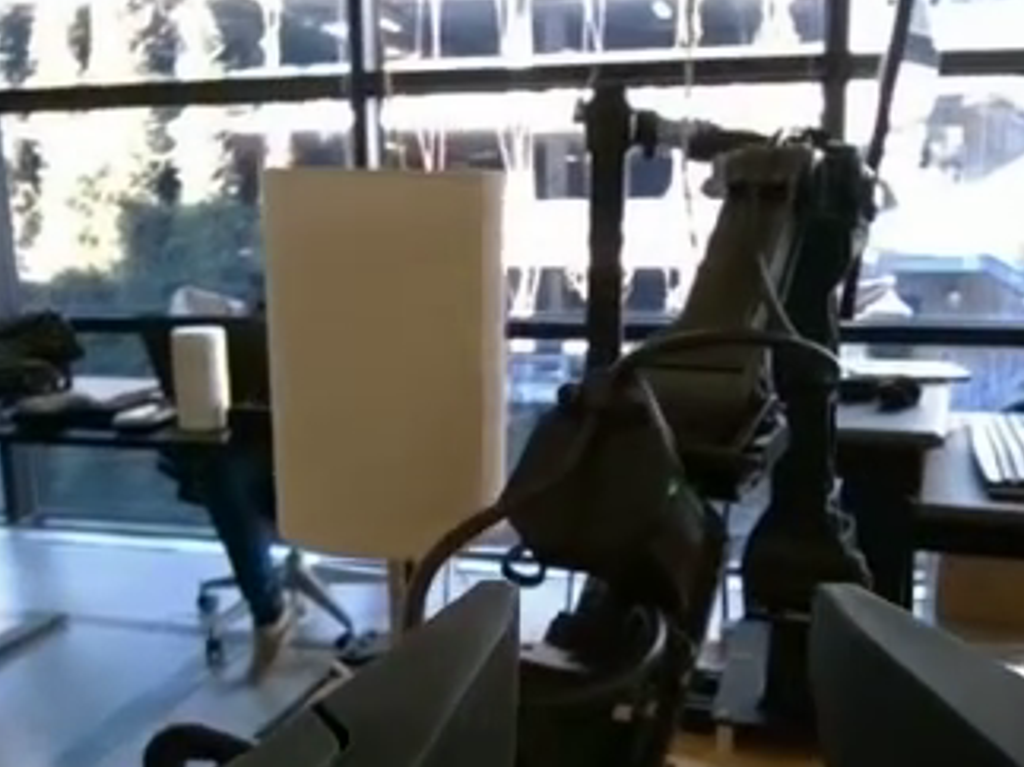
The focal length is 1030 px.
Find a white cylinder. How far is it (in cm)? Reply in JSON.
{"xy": [201, 391], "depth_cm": 220.6}
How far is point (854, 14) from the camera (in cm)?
311.4
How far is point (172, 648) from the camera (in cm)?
302.5
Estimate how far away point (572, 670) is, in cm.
36.4
